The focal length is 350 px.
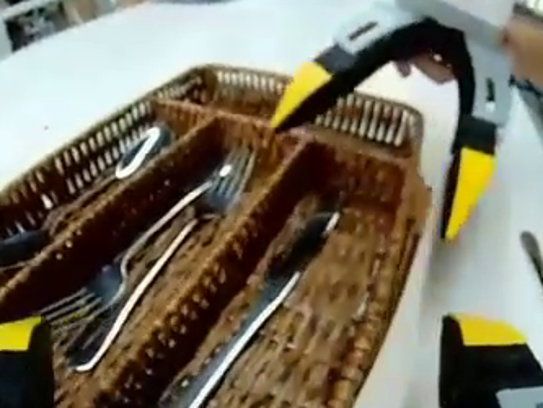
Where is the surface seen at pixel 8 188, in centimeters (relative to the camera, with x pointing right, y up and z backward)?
(-19.0, 0.8, -19.9)

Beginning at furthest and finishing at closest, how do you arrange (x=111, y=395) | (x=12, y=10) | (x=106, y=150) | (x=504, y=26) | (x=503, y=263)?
(x=12, y=10)
(x=106, y=150)
(x=503, y=263)
(x=504, y=26)
(x=111, y=395)

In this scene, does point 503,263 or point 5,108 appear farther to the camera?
point 5,108

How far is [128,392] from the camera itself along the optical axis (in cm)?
13.1

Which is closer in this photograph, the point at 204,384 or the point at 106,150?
the point at 204,384

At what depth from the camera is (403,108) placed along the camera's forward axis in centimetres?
30.1

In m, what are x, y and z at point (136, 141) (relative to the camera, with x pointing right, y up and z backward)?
(-0.119, 0.055, -0.286)

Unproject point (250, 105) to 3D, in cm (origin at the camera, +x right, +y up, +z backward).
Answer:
(-2.2, 10.9, -37.3)

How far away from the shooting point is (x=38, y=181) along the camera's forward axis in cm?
22.3

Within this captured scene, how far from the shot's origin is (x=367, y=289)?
0.210m

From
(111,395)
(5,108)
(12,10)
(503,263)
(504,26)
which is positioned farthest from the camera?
(12,10)

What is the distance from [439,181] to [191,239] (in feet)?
0.747

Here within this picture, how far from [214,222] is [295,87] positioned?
0.111 meters

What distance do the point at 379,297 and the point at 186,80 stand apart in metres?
0.302

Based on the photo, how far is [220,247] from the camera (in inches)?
7.04

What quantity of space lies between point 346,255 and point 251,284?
0.221ft

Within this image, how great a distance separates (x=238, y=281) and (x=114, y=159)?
17.4 centimetres

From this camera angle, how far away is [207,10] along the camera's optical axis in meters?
0.865

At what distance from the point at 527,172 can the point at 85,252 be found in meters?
0.435

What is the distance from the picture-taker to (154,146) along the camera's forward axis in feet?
0.888

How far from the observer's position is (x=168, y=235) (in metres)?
0.235

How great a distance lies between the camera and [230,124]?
28.3 centimetres

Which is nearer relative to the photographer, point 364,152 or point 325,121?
point 364,152
